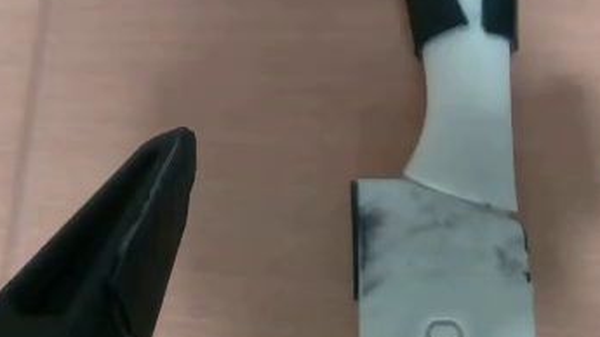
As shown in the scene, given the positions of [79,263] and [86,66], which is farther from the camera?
[86,66]

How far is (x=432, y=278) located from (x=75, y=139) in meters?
0.118

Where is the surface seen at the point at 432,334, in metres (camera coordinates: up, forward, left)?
(-0.041, 0.137, -0.033)

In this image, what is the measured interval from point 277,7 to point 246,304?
0.310 ft

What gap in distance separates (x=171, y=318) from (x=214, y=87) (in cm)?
7.1

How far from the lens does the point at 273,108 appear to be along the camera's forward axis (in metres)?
0.179

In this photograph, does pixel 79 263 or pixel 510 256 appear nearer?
pixel 79 263

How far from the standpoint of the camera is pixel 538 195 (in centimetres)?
16.0

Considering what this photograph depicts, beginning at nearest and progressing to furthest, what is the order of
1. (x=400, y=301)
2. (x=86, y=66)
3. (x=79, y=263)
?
1. (x=79, y=263)
2. (x=400, y=301)
3. (x=86, y=66)

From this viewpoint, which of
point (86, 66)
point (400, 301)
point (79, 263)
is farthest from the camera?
point (86, 66)

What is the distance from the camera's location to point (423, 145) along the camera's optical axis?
0.154 metres

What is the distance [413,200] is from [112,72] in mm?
107

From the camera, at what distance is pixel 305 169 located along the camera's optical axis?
6.81 inches

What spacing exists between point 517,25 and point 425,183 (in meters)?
0.056

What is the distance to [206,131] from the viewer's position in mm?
180

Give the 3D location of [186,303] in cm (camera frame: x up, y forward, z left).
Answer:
(-3.9, 16.8, 3.2)

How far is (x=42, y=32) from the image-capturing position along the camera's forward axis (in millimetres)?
197

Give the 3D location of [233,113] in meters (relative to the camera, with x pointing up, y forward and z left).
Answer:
(0.017, 0.180, 0.020)

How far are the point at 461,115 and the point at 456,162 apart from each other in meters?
0.013

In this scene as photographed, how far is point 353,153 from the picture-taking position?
6.77 inches

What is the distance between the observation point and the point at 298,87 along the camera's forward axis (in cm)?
18.0

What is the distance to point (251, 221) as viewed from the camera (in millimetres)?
171

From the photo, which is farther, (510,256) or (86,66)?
(86,66)
